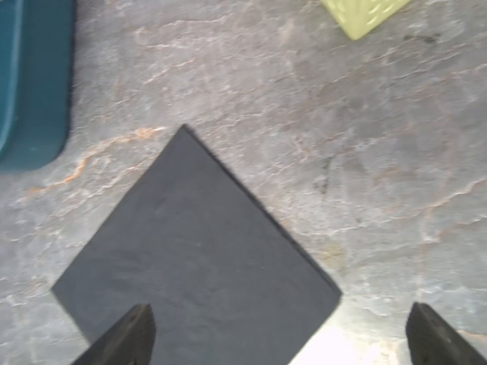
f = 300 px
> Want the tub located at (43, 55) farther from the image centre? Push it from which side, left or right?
right
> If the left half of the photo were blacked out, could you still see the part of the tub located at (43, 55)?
no
